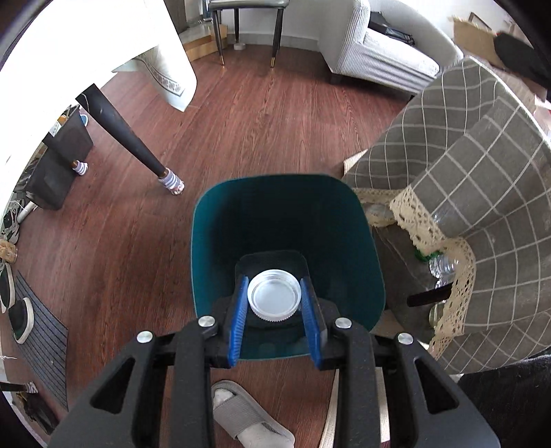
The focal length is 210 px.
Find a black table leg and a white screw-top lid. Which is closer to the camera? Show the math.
Black table leg: pixel (131, 138), depth ≈ 34.0 cm
White screw-top lid: pixel (274, 301), depth ≈ 11.5 cm
Comparison: 11.5 < 34.0
Answer: white screw-top lid
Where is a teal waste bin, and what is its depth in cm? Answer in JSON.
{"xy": [207, 248], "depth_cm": 29.5}
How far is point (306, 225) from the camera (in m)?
0.412
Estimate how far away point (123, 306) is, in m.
0.439
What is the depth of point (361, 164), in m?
0.396
